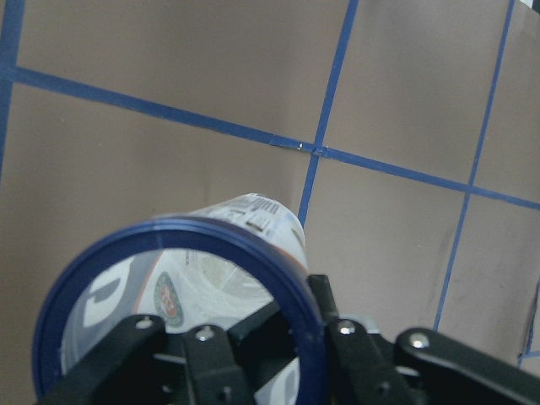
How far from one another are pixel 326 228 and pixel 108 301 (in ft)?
0.866

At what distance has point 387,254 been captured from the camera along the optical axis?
1.460ft

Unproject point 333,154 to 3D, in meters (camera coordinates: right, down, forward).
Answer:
(0.055, -0.045, 0.383)

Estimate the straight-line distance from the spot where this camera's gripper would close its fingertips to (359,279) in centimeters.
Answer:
28.7

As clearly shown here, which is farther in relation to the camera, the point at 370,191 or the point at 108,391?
the point at 370,191

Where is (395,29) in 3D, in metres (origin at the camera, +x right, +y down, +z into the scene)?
(0.118, -0.171, 0.393)

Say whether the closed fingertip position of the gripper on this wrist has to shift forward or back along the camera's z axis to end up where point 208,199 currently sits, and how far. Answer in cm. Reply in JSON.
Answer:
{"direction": "forward", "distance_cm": 16.9}

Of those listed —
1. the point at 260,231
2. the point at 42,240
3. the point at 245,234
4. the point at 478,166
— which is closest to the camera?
the point at 245,234

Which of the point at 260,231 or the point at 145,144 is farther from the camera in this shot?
the point at 145,144

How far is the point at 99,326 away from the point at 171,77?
20.0 centimetres

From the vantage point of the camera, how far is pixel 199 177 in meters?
0.320

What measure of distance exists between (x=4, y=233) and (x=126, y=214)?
7.8 centimetres

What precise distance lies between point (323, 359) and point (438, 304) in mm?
441

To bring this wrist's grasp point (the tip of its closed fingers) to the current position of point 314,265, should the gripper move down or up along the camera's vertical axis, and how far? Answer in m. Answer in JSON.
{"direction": "down", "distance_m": 0.026}

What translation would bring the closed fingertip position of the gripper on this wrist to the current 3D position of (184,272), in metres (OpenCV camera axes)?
(-0.055, -0.005, 0.027)

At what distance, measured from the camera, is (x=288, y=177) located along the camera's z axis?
1.188 feet

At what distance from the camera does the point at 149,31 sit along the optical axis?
282 mm

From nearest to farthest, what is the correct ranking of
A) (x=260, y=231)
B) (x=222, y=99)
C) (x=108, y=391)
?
(x=108, y=391), (x=260, y=231), (x=222, y=99)

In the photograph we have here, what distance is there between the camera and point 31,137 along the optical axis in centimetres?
25.8

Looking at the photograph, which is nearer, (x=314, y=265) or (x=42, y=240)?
(x=42, y=240)

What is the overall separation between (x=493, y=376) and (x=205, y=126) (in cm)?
26.7

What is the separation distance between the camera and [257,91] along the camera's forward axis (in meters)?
0.332

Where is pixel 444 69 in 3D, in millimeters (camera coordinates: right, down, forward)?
(185, -146, 437)

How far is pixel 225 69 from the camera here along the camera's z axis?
31.5cm

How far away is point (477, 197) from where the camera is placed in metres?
0.509

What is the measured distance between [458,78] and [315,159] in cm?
21.5

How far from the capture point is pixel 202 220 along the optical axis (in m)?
0.124
